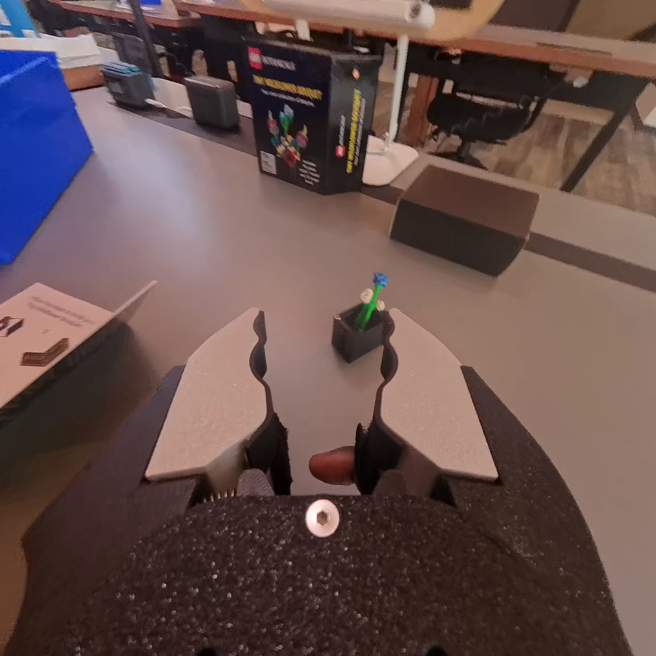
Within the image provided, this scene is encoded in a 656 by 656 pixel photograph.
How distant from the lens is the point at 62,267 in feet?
0.834

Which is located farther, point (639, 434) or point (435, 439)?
point (639, 434)

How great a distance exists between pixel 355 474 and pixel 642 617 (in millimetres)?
148

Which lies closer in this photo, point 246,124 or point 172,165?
point 172,165

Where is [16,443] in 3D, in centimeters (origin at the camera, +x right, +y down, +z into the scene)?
(-18.3, 6.8, 16.2)

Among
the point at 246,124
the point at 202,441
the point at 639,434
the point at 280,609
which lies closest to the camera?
the point at 280,609

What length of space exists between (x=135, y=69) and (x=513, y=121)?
160.4 centimetres

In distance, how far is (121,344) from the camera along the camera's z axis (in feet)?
0.680

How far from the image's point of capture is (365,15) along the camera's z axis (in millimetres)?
298

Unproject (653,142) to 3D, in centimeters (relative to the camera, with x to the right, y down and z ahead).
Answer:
(323.3, -184.1, 273.4)

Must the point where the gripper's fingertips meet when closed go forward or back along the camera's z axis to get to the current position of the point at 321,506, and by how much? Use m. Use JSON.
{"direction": "back", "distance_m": 0.093}

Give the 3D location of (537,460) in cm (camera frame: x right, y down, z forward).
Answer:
(4.9, 3.1, 6.4)

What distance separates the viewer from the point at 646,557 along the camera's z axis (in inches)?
5.74

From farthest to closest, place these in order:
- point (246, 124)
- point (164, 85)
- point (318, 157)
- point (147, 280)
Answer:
point (164, 85) → point (246, 124) → point (318, 157) → point (147, 280)

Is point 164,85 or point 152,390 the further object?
point 164,85

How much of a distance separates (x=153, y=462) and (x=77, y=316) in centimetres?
22.4

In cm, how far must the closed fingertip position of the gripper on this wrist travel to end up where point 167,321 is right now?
15.1

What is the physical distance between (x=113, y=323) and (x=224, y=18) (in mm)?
2370

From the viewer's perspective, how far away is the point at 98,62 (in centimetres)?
60.2

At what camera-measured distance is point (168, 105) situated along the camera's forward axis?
549 mm

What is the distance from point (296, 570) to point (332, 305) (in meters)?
0.210

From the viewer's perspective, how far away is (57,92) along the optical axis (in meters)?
0.327

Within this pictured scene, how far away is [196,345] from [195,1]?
242.6 cm

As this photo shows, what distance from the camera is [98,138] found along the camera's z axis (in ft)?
1.425

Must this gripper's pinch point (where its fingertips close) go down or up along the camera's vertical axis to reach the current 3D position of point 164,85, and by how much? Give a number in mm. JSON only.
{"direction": "up", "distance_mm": 549}

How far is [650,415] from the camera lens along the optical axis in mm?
196

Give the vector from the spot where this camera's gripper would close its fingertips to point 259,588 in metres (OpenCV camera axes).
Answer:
(-0.009, 0.048, -0.103)
